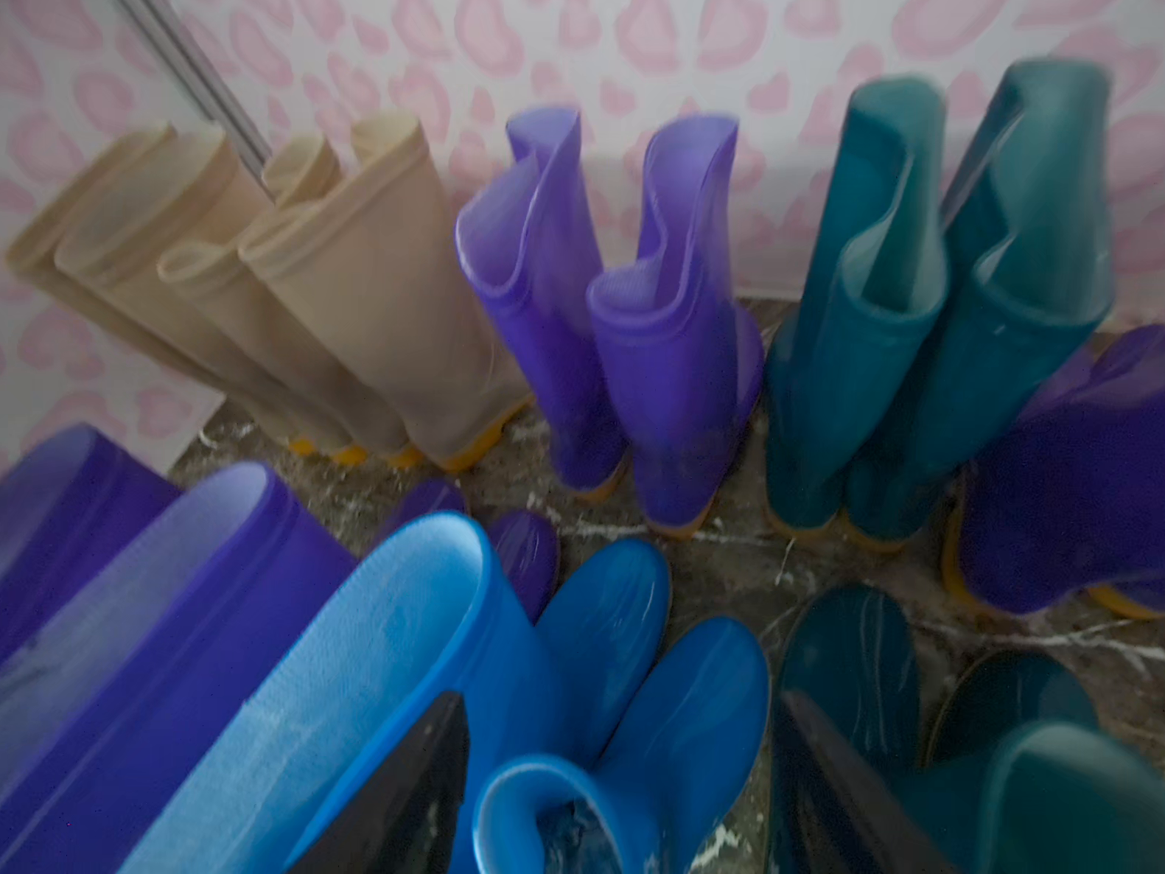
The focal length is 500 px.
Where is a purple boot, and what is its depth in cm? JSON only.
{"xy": [677, 337], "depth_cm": 21.7}
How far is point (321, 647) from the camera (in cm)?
15.9
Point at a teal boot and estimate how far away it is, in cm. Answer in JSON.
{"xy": [874, 292], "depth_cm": 20.4}
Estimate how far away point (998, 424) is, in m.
0.228
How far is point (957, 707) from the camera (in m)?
0.325
